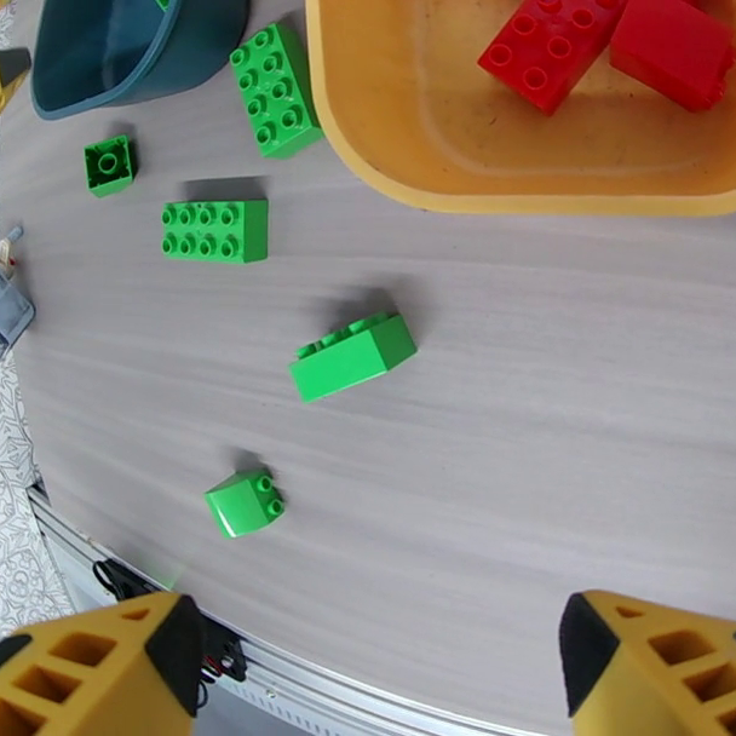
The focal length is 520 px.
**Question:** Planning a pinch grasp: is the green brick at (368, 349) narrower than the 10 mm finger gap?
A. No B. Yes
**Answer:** A

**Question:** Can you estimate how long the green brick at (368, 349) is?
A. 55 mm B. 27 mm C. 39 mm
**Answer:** A

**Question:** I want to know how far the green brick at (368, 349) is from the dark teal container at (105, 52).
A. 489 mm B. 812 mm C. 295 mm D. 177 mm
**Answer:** C

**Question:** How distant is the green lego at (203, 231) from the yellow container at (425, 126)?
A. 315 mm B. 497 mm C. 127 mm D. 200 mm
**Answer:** C

